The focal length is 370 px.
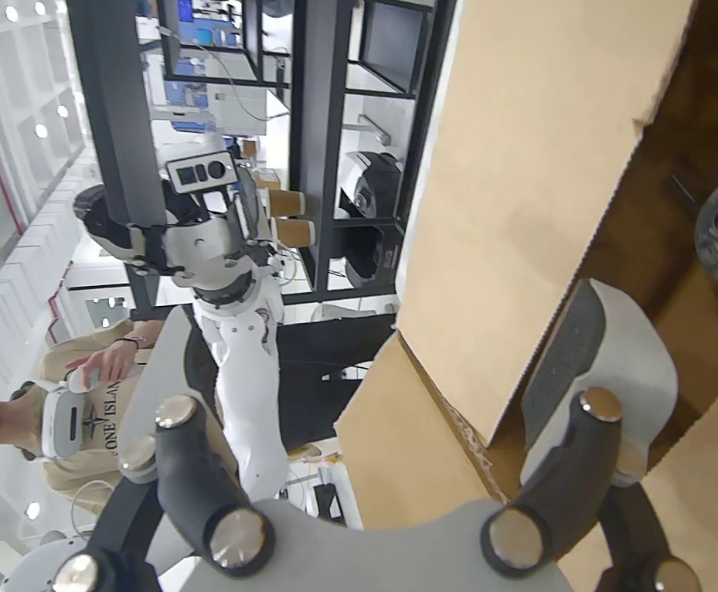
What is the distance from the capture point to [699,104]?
0.576 ft

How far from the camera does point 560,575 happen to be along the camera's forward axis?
0.051 meters

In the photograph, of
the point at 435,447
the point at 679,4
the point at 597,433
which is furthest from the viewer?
the point at 435,447

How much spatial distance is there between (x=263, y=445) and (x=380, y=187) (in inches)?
40.19

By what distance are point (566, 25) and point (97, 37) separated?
22.41 inches

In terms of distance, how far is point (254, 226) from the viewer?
1.018 ft

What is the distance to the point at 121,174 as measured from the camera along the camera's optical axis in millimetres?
558

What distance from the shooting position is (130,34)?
0.600 m

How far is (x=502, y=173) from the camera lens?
16.4 centimetres

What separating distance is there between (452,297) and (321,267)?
566mm

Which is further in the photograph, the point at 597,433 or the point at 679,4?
the point at 679,4

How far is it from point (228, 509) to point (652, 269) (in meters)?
0.268

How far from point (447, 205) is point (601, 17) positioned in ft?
0.379

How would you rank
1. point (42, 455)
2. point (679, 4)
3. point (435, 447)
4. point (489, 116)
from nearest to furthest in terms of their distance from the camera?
point (679, 4), point (489, 116), point (435, 447), point (42, 455)

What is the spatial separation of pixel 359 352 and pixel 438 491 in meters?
0.854

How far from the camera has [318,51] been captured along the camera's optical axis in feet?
2.049

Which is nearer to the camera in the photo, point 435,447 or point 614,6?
point 614,6

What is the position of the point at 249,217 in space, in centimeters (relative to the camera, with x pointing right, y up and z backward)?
(-9.1, 6.1, -31.4)

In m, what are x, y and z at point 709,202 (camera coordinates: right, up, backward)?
(0.171, 0.044, -0.158)

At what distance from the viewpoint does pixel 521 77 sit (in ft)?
0.469

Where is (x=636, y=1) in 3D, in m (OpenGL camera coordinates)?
(0.084, 0.089, -0.094)

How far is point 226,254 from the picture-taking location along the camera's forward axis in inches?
13.49

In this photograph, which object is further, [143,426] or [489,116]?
[489,116]
